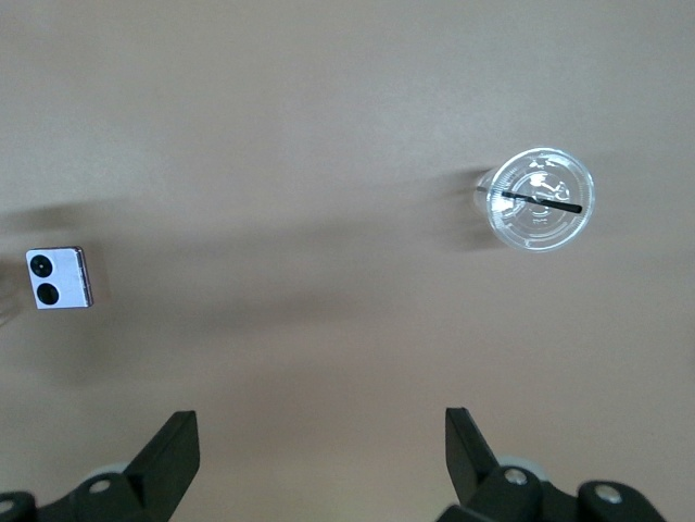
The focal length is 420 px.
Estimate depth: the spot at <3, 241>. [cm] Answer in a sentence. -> From where the picture was taken, the spot at <3, 241> is about 58.6 cm away.
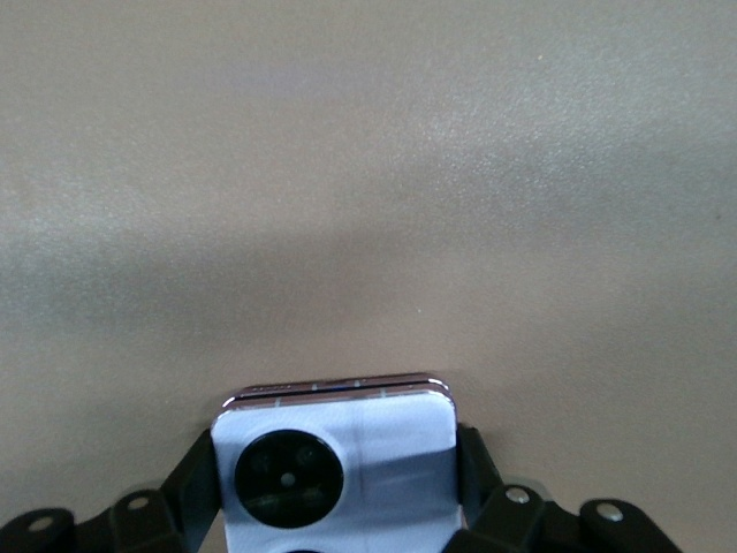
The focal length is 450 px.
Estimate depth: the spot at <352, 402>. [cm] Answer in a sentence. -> From where the picture was taken, the spot at <352, 402> is about 13.0 cm away.
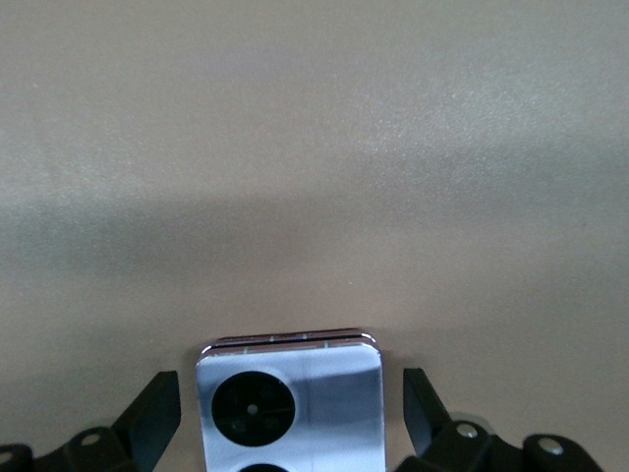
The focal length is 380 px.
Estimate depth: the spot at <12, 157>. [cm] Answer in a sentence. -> From where the picture was taken, the spot at <12, 157> is about 14.8 cm away.
